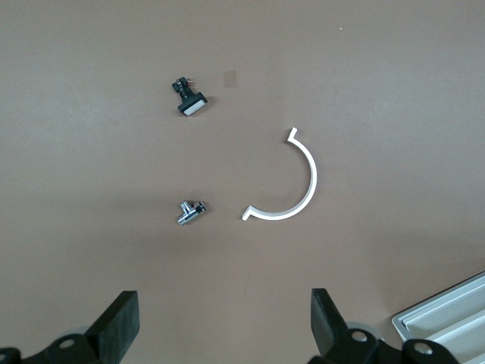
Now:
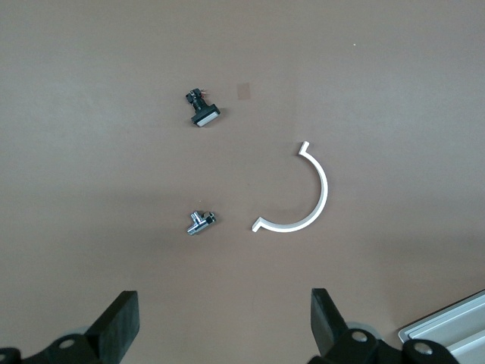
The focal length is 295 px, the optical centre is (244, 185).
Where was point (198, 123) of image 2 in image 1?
[185, 112]
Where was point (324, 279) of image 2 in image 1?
[317, 267]
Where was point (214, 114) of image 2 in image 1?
[201, 102]
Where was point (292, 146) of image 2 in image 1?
[281, 133]
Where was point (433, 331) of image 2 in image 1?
[426, 316]
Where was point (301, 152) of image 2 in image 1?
[289, 139]
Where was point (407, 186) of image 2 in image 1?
[397, 171]
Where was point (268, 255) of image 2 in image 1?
[259, 244]
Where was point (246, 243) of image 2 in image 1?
[237, 232]
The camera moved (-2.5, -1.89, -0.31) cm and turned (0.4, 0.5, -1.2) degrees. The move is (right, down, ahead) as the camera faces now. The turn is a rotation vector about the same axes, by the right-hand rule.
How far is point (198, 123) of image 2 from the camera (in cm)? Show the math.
Match in image 1: (185, 112)
Lens distortion: small
Without the rotation = (185, 112) rotated by (-0.4, -0.5, 1.2) degrees = (184, 113)
Disparity in x = 184 - 198 = -14 px
Pixels from centre = 184 - 244 = -60 px
Depth = (focal length * move right - pixels from centre * move ahead) / disparity = (295 * (-2.5) - (-60) * (-0.31)) / (-14) = (-737.5 - 18.6) / (-14) = -756.1 / (-14) = 54.0 cm
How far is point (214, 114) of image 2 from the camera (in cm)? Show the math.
Match in image 1: (201, 102)
Lens distortion: small
Without the rotation = (201, 102) rotated by (-0.4, -0.5, 1.2) degrees = (200, 103)
Disparity in x = 200 - 214 = -14 px
Pixels from centre = 200 - 244 = -44 px
Depth = (focal length * move right - pixels from centre * move ahead) / disparity = (295 * (-2.5) - (-44) * (-0.31)) / (-14) = (-737.5 - 13.64) / (-14) = -751.14 / (-14) = 53.7 cm
